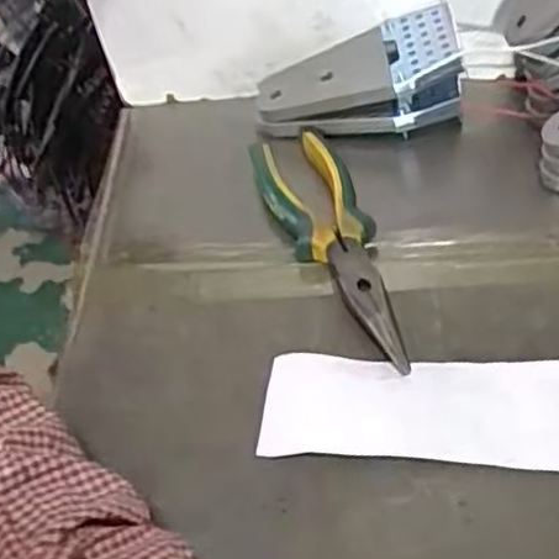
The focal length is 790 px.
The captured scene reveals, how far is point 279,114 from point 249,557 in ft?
0.961

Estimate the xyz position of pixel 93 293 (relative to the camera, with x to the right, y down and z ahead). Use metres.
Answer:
(-0.104, 0.008, 0.466)

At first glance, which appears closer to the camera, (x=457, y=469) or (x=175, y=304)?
(x=457, y=469)

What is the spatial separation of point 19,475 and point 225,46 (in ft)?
1.143

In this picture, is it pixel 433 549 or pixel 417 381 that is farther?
pixel 417 381

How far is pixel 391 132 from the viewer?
20.45 inches

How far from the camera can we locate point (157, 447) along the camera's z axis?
391mm

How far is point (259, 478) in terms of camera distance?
36.9 cm

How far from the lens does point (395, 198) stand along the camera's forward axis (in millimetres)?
491

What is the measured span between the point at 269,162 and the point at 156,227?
0.262 ft

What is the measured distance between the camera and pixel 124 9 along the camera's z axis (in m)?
0.551

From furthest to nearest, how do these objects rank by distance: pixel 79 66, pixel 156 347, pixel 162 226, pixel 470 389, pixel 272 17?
pixel 79 66 > pixel 272 17 > pixel 162 226 > pixel 156 347 > pixel 470 389

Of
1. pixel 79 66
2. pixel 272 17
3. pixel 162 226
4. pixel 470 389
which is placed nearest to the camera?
pixel 470 389

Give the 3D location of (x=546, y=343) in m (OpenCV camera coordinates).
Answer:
(0.138, 0.033, 0.399)

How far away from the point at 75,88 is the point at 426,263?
1.019ft

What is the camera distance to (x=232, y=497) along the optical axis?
36.5 cm

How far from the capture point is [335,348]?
0.416 metres

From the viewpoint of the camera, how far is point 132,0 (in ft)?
1.784

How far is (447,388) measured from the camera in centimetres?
38.7

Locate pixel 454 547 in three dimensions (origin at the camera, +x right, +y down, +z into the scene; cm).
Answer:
(7.6, 11.7, 33.6)

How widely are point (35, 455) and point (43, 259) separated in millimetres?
1421

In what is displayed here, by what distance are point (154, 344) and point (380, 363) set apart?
124 millimetres

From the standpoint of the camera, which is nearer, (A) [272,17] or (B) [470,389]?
(B) [470,389]
